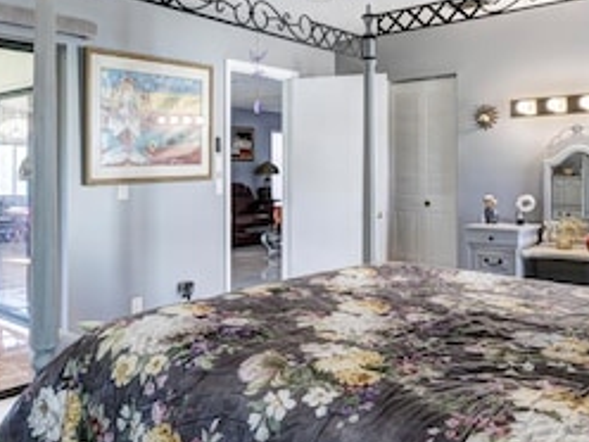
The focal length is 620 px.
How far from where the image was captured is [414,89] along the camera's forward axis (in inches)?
209

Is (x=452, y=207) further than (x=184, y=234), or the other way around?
(x=452, y=207)

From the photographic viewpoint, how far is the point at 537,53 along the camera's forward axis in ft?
15.5

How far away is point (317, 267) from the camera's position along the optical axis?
5055 mm

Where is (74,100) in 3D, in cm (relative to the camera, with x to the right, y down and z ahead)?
(-134, -73, 356)

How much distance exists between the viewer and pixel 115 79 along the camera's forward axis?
3749 millimetres

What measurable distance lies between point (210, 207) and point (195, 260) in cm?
40

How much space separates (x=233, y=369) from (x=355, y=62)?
15.2 ft

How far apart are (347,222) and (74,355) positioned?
3.29 m

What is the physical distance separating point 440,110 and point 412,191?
2.37 feet

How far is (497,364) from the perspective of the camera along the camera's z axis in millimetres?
1613

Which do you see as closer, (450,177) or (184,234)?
(184,234)

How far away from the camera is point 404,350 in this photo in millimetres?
1717

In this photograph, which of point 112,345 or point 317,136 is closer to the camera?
point 112,345

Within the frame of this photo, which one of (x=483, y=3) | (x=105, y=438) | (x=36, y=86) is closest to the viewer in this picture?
(x=105, y=438)

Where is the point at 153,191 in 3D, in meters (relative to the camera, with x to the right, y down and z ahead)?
(-0.97, -0.21, 4.10)

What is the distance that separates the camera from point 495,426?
1219 mm

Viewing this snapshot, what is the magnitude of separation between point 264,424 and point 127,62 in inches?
118

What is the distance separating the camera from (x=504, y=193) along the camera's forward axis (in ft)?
16.2

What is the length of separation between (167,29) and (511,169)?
110 inches

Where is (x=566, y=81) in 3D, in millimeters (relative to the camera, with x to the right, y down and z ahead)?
(1940, -1029, 4644)

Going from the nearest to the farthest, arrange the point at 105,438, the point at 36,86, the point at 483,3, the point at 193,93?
1. the point at 105,438
2. the point at 36,86
3. the point at 483,3
4. the point at 193,93

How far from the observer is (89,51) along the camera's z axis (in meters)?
3.58
